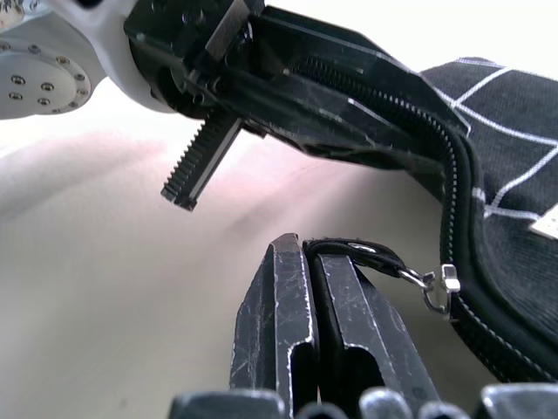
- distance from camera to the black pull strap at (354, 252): 8 centimetres
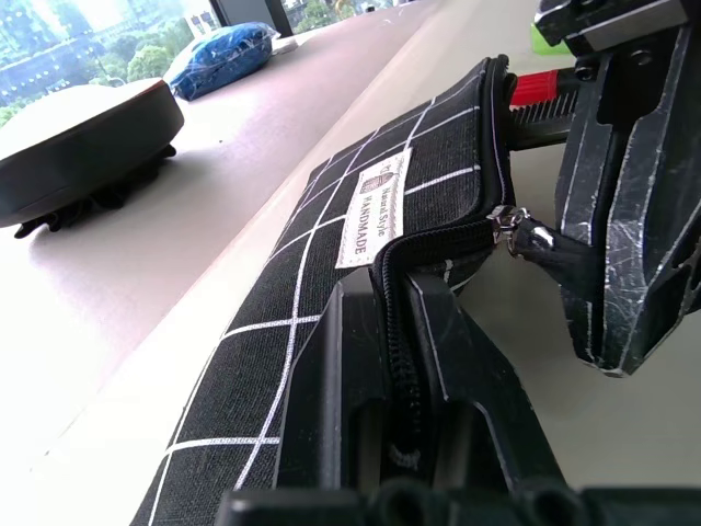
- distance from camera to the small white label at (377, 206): 15 centimetres
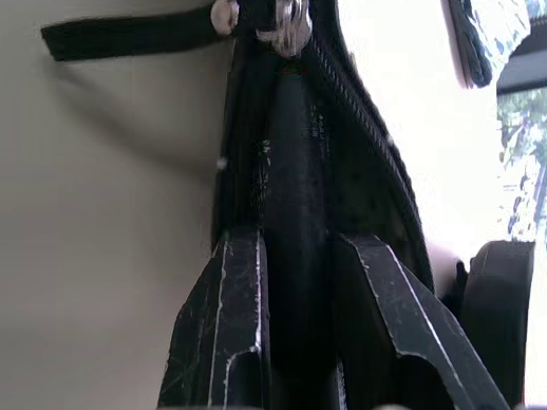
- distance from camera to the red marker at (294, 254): 9 centimetres
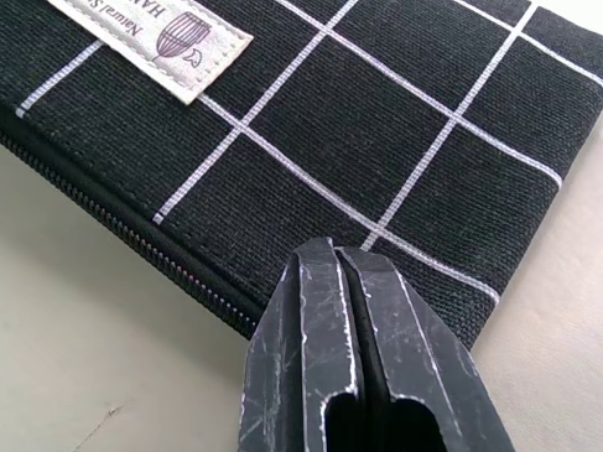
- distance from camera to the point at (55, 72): 12 centimetres
